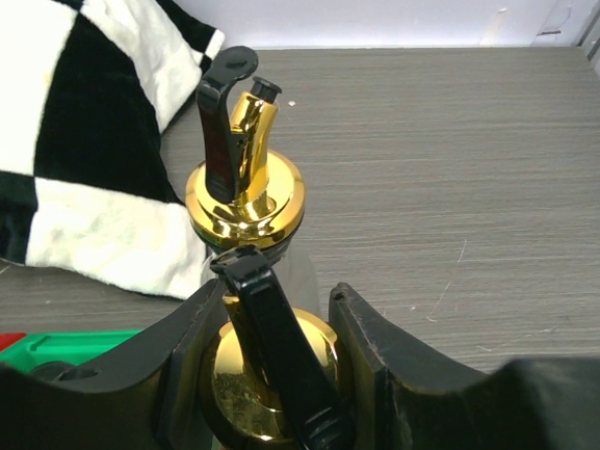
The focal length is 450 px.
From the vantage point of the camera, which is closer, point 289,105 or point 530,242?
point 530,242

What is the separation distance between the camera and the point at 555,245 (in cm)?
43.8

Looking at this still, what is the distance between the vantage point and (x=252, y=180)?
0.400 ft

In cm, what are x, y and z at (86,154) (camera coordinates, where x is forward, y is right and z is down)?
(33.5, -16.2, -5.3)

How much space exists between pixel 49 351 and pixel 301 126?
342 mm

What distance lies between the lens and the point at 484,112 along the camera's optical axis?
542 millimetres

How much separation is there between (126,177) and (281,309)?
29.7 cm

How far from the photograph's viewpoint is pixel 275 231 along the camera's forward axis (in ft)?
0.427

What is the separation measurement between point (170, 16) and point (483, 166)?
1.311 feet

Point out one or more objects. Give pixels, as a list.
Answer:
- clear glass bottle [265,388]

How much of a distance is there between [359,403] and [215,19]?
1.955 ft

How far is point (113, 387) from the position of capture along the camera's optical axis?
62mm

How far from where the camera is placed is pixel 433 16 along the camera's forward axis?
1.974 ft

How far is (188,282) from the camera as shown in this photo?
0.382 metres

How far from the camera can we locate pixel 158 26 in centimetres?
48.6

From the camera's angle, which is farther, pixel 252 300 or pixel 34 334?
pixel 34 334

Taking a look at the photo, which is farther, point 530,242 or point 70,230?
point 530,242

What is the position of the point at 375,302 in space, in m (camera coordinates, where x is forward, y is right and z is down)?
(0.399, 0.067, 0.069)
